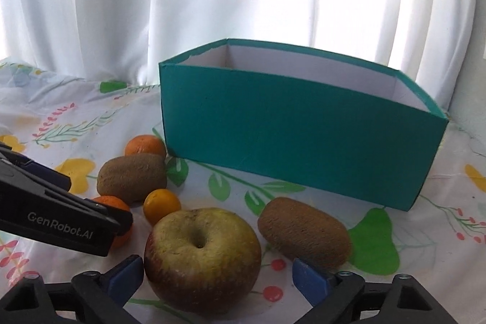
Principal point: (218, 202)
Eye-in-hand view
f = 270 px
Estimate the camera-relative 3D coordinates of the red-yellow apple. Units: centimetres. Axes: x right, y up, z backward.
(-0.7, -2.8, -12.1)
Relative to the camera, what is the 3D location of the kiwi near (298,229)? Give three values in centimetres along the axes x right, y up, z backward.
(5.6, -2.4, -18.0)
